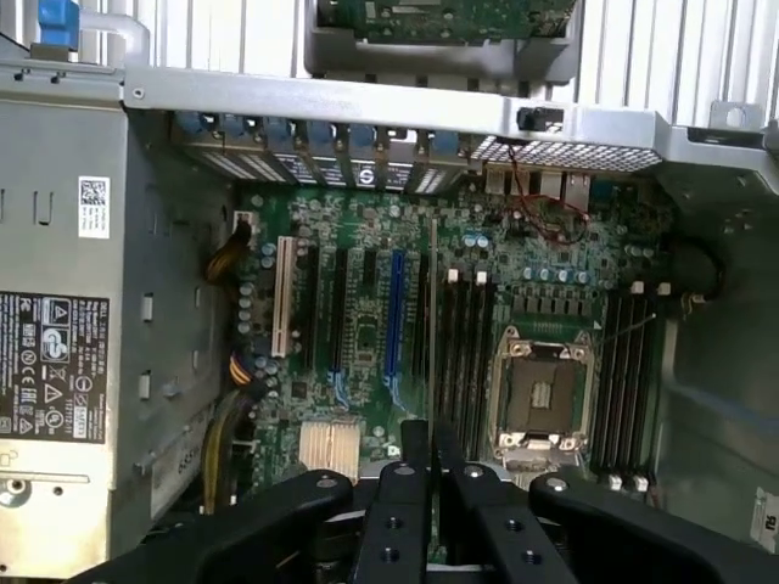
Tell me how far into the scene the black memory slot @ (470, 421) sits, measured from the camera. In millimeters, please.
363mm.
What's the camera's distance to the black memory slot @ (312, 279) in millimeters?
348mm.
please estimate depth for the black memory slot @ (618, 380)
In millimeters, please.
365mm.
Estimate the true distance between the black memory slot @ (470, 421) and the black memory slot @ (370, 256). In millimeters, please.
146mm.
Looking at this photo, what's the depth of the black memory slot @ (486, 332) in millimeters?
359mm.
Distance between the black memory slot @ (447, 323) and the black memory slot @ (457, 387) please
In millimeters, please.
50mm.
